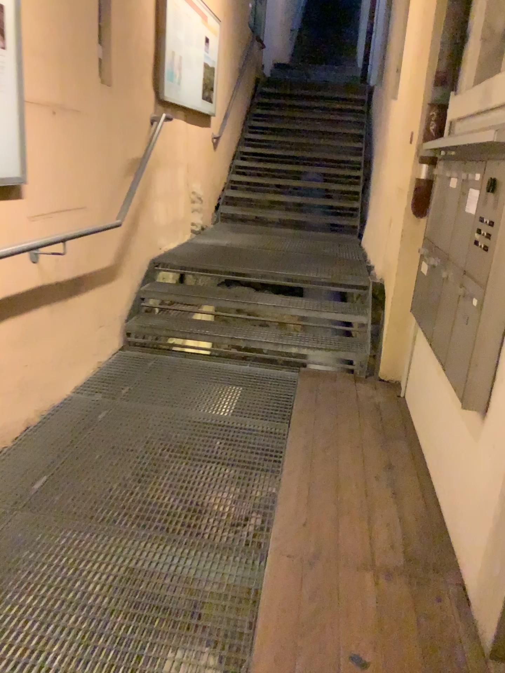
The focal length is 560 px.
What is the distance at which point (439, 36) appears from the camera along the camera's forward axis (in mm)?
2900

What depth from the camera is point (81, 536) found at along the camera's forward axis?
195cm

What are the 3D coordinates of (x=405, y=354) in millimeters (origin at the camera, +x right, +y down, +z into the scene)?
(911, 153, 3305)

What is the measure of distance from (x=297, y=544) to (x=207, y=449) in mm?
732

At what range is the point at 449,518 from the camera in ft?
6.93

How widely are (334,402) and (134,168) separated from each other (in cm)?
197

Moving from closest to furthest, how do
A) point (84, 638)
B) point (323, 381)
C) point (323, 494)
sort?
1. point (84, 638)
2. point (323, 494)
3. point (323, 381)

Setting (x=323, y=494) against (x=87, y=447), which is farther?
(x=87, y=447)

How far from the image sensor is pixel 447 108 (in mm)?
2682

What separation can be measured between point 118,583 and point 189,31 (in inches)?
168

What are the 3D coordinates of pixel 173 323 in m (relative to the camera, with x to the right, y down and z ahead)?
(-0.54, -0.04, 3.89)

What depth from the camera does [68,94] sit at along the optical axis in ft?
9.17

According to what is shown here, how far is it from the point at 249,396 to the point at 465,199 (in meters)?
1.63

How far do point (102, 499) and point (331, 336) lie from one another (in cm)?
202

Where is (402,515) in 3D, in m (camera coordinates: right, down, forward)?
(0.60, 0.74, 2.20)

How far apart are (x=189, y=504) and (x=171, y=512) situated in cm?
9

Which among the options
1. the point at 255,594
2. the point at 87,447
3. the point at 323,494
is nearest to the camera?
the point at 255,594

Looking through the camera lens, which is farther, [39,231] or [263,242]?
[263,242]

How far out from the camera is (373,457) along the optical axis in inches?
103

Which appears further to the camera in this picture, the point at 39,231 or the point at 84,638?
the point at 39,231

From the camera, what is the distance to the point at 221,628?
1.67 m

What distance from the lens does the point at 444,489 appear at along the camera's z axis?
222 centimetres

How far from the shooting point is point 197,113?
497cm
